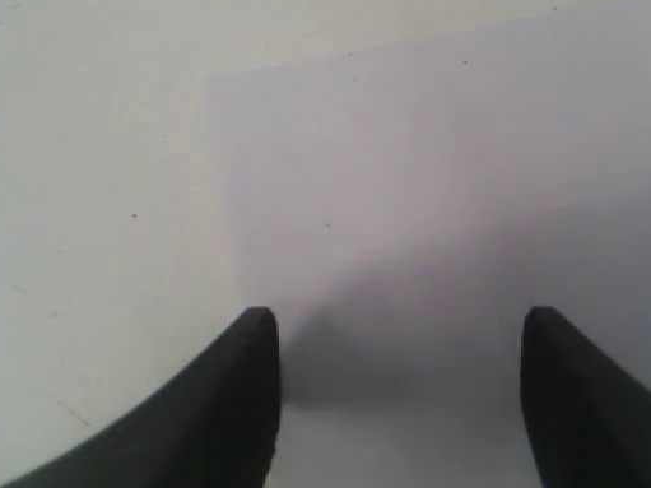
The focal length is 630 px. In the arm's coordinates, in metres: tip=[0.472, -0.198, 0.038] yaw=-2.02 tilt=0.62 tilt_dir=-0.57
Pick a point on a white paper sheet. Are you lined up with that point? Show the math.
White paper sheet: at (496, 201)
Going straight down, the gripper lands at: (395, 352)
Gap right in the image ≈ 0.022 m
Gap up in the image ≈ 0.032 m
Image right, in the arm's axes = (cos(yaw), sin(yaw)) = (cos(-2.02), sin(-2.02)) = (-0.434, -0.901)
Image up, in the arm's axes = (-sin(yaw), cos(yaw)) = (0.901, -0.434)
Move = gap right · image right + gap up · image up = 0.022 · (-0.434, -0.901) + 0.032 · (0.901, -0.434) = (0.019, -0.034) m
Target = tip + move = (0.472, -0.198) + (0.019, -0.034) = (0.491, -0.232) m
Length of the move = √(0.019² + (-0.034)²) = 0.039 m
Lined up (within 0.02 m)? 0.039 ≥ 0.02, so no
